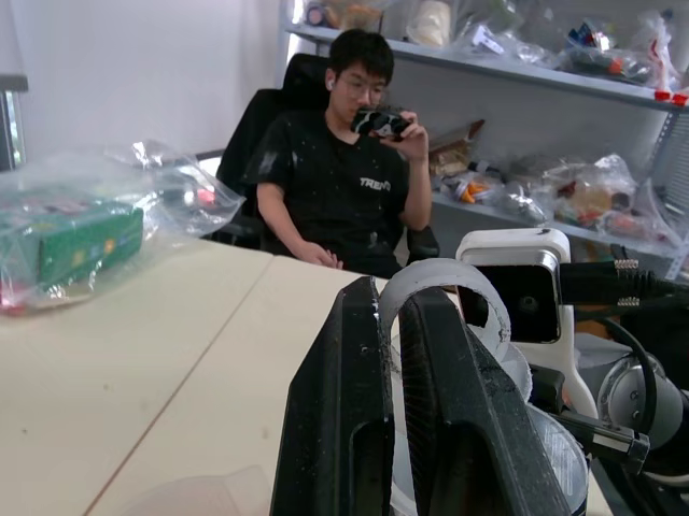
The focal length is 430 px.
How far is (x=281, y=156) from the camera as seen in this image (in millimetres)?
1206

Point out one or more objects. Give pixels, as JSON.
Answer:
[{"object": "person", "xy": [345, 177]}]

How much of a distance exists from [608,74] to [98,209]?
4.917 feet

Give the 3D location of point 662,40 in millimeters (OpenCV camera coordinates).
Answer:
(971, -680, 1281)

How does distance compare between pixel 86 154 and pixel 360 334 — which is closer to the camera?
pixel 360 334

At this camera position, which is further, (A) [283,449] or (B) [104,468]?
(B) [104,468]

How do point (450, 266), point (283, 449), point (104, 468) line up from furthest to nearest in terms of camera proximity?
1. point (104, 468)
2. point (450, 266)
3. point (283, 449)

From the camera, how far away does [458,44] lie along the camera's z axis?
1.387 m

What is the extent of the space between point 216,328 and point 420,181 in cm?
89.3

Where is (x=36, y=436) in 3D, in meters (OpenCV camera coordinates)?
(-0.229, 0.131, 0.311)

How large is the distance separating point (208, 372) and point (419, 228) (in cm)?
101.5

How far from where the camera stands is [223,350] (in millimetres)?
448

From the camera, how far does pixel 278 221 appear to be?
1.160 metres

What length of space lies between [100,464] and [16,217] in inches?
11.41

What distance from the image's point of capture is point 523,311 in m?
0.181

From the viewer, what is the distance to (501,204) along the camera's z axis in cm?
155.7

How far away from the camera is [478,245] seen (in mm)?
184

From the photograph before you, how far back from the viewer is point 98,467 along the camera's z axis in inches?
11.84
